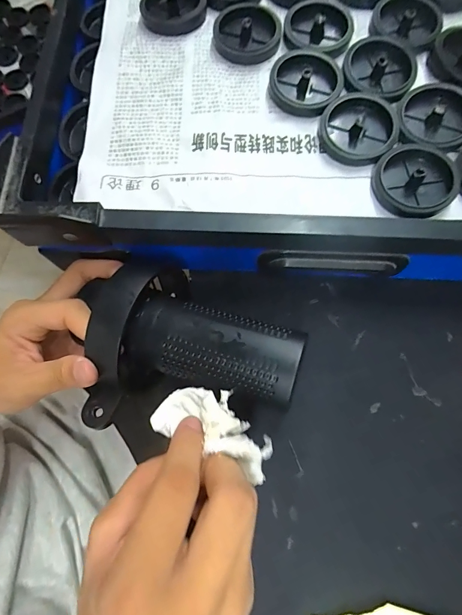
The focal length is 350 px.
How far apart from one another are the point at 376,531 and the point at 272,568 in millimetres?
74

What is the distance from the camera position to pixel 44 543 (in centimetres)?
31.8

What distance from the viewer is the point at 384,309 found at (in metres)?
0.282

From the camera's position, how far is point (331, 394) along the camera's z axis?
0.861 ft

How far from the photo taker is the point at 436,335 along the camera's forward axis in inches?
10.86

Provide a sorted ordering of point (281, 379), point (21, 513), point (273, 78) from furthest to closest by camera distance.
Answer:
point (21, 513)
point (273, 78)
point (281, 379)

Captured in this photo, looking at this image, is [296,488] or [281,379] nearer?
[281,379]

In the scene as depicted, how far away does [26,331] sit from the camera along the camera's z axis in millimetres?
234

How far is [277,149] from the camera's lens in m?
0.258

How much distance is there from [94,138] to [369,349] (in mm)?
265

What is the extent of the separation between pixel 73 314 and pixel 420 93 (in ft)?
0.944

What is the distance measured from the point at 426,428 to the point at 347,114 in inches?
9.20

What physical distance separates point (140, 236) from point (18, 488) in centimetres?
27.1

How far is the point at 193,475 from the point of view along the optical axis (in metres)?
0.157

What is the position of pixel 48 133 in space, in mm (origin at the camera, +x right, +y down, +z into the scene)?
(-141, -134, 274)

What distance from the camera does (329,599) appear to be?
22.7 cm

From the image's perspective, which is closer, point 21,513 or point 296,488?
point 296,488

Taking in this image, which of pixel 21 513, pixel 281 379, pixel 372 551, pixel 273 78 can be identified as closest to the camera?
pixel 281 379

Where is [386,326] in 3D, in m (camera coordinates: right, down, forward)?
(0.122, 0.015, 0.278)

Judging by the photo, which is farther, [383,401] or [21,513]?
[21,513]

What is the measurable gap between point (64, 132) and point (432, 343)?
12.98 inches

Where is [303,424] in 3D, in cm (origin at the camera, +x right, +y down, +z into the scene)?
(5.3, 8.5, 25.8)

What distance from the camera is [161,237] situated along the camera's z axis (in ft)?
0.761
